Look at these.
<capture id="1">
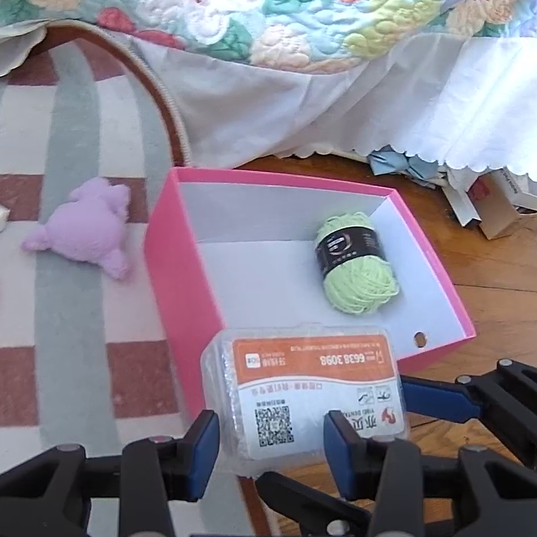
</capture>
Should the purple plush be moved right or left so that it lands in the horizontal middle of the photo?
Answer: right
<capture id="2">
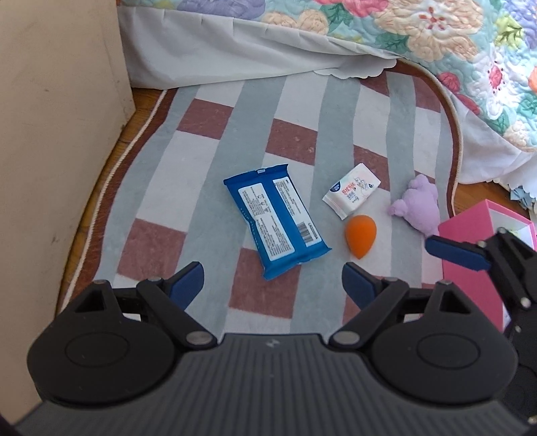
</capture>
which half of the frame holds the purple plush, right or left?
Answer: right
